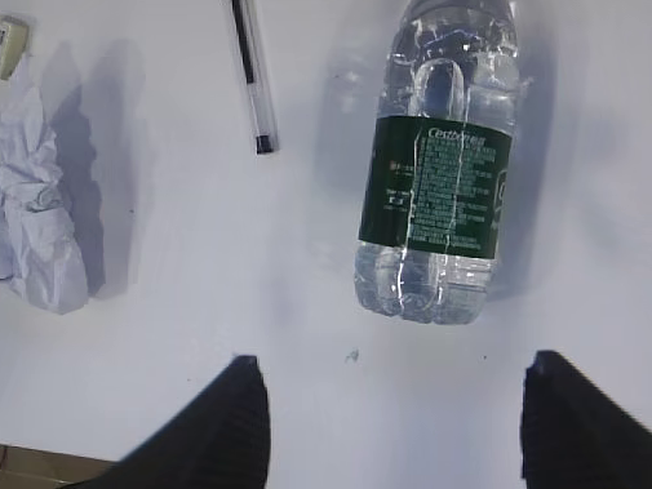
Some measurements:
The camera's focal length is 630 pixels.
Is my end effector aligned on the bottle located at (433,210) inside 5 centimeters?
Yes

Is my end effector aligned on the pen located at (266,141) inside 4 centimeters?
No

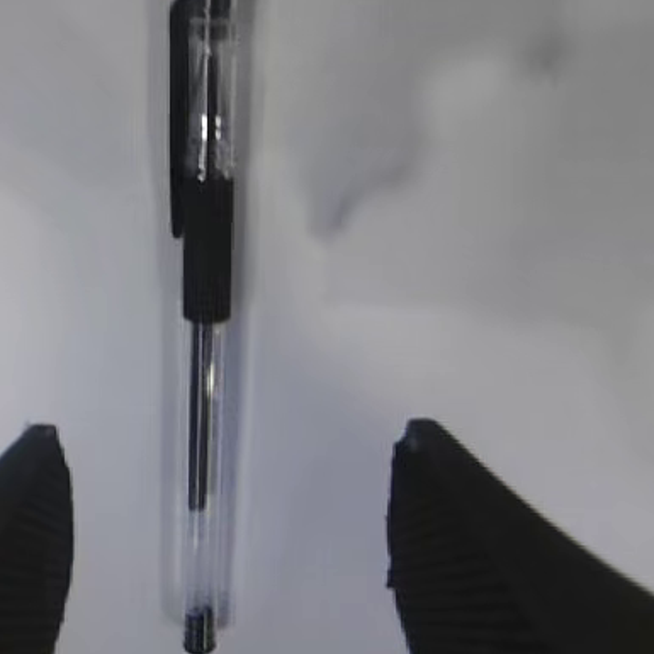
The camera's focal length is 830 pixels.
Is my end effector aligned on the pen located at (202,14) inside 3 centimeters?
No

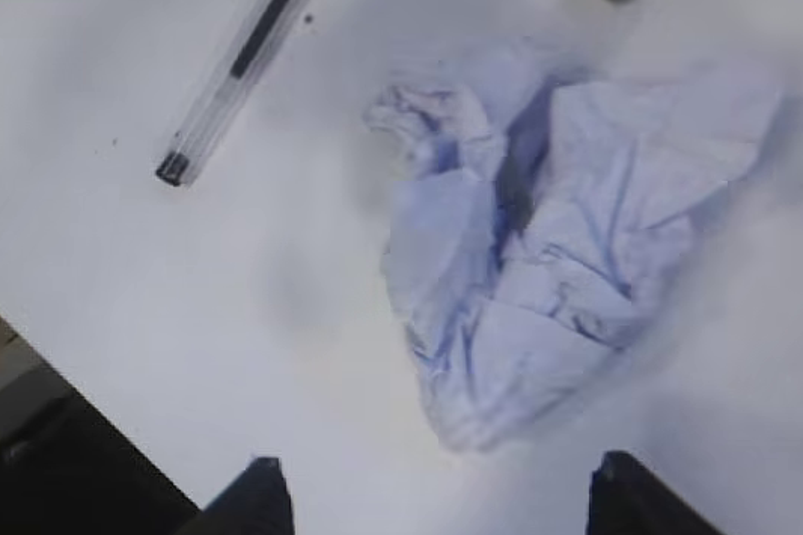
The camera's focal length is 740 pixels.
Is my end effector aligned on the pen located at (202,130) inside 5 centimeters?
No

